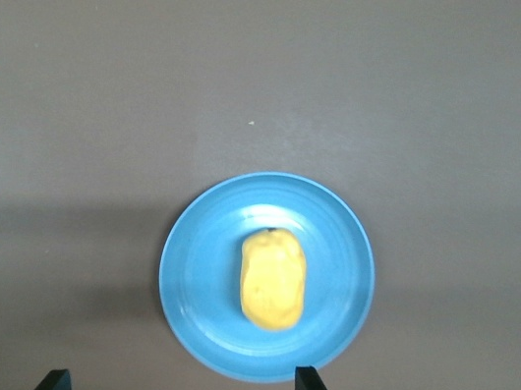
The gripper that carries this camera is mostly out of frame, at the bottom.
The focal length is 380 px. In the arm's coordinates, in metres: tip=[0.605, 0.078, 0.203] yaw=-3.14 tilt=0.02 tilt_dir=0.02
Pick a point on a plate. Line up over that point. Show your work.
Plate: at (201, 259)
Spot straight below the gripper: (199, 276)
Offset right in the picture ≈ 0.001 m
Offset up in the picture ≈ 0.016 m
Picture right, in the arm's axes = (cos(yaw), sin(yaw)) = (cos(-3.14), sin(-3.14)) = (-1.000, -0.002)
Picture up, in the arm's axes = (-sin(yaw), cos(yaw)) = (0.002, -1.000)
Move = offset right × picture right + offset up × picture up = 0.001 × (-1.000, -0.002) + 0.016 × (0.002, -1.000) = (-0.001, -0.016) m
New position = tip + move = (0.605, 0.078) + (-0.001, -0.016) = (0.604, 0.062) m
Distance to move = √((-0.001)² + (-0.016)²) = 0.016 m
Lined up already (within 0.02 m)? 0.016 < 0.02, so yes
